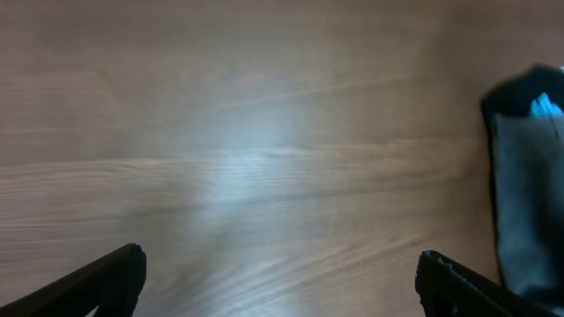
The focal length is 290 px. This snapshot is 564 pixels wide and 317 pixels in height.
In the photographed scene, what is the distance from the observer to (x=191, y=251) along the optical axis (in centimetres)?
39.0

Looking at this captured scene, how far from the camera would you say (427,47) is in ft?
1.785

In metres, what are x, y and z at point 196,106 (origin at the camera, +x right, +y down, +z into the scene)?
(-0.125, -0.077, 0.415)

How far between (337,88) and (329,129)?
0.239 feet

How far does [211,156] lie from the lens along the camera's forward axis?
0.412m

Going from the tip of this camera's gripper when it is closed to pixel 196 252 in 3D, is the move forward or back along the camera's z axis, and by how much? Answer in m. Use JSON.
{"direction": "forward", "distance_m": 0.296}

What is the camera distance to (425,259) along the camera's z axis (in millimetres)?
91

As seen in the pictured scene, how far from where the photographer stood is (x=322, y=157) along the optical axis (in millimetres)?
459

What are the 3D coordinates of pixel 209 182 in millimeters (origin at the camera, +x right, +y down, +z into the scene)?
(-105, 33, 407)

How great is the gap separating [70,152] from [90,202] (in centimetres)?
6.9

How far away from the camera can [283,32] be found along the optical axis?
1.531 feet

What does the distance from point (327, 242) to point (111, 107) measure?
0.365 meters

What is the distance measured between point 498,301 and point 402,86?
0.512m

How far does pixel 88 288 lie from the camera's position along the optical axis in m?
0.069

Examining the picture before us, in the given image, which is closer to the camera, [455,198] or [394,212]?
[394,212]

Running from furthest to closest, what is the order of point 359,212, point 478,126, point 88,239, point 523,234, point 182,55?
point 478,126
point 523,234
point 359,212
point 182,55
point 88,239

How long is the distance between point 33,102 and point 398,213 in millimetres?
553

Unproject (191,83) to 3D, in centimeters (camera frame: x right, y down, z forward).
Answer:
(-13.3, -11.1, 41.7)

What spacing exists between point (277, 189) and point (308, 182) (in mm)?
52

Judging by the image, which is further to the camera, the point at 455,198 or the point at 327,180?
the point at 455,198

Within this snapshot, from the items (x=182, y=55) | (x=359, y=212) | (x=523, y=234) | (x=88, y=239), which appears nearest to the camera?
(x=88, y=239)

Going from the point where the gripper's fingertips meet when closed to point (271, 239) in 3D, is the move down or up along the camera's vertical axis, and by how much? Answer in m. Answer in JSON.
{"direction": "down", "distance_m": 0.085}

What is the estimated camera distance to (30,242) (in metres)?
0.342

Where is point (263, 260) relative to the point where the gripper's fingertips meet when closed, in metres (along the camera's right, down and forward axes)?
(-0.028, 0.113, 0.319)

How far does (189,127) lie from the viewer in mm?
408

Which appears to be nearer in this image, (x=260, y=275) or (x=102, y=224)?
(x=102, y=224)

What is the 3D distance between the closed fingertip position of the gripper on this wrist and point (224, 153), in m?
0.336
